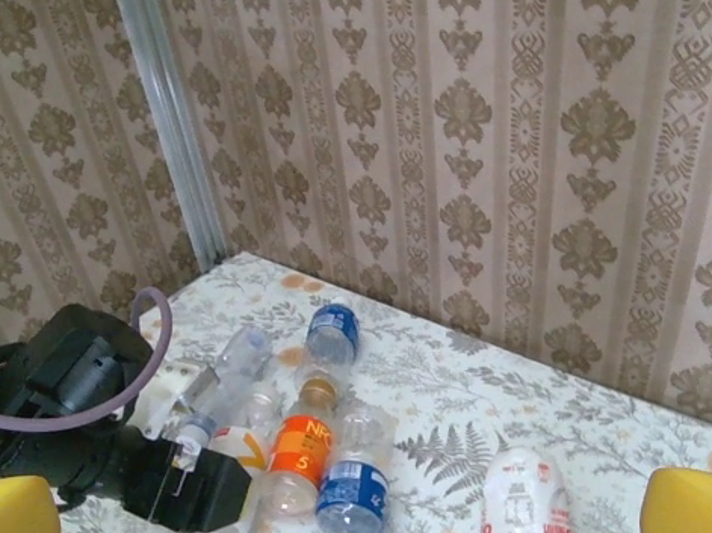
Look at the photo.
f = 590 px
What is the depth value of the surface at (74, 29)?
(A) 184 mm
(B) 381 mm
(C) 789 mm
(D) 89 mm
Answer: (C) 789 mm
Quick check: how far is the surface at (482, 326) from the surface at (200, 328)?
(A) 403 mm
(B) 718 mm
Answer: (A) 403 mm
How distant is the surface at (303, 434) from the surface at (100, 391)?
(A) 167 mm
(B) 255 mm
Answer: (B) 255 mm
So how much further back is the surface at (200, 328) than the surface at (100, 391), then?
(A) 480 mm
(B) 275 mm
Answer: (A) 480 mm
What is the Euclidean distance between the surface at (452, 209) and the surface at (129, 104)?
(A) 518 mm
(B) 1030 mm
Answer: (A) 518 mm
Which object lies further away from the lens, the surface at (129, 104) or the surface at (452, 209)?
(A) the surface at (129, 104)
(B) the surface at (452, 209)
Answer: (A) the surface at (129, 104)
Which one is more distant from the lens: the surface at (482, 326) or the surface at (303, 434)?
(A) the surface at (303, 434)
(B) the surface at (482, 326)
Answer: (B) the surface at (482, 326)
